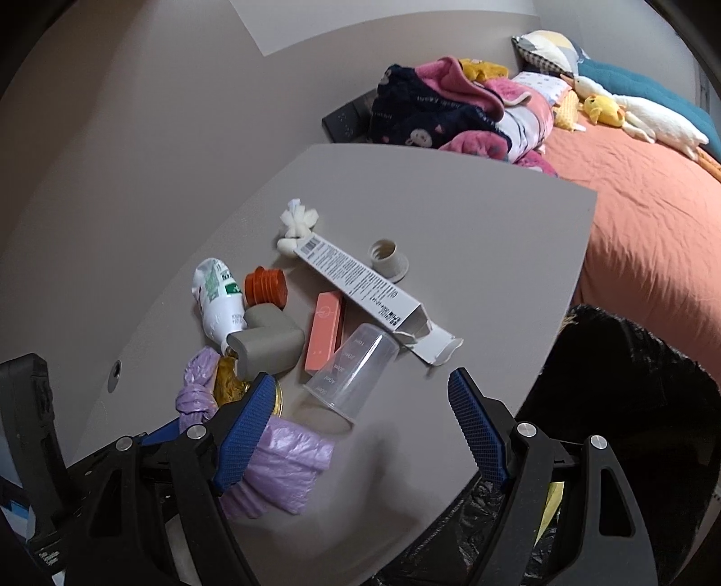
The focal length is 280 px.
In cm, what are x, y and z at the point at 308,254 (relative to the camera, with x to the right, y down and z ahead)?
(-4.7, -4.4, 24.4)

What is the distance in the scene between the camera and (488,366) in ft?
0.535

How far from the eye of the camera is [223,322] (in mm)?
227

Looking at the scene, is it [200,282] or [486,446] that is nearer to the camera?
[486,446]

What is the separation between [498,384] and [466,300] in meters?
0.067

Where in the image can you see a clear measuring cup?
(352,374)

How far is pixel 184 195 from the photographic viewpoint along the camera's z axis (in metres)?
0.360

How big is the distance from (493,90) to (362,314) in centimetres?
49.0

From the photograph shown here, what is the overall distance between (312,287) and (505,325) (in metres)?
0.171

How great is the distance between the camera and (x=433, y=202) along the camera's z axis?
26.3 centimetres

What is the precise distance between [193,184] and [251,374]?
36.8 cm

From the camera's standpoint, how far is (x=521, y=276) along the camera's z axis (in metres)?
0.186

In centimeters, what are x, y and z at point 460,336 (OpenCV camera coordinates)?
(6.8, 2.3, 18.1)

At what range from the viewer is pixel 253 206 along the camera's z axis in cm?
41.6

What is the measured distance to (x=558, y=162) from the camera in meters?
0.590

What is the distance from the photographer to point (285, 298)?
257 mm

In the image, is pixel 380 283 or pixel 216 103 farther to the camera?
pixel 216 103
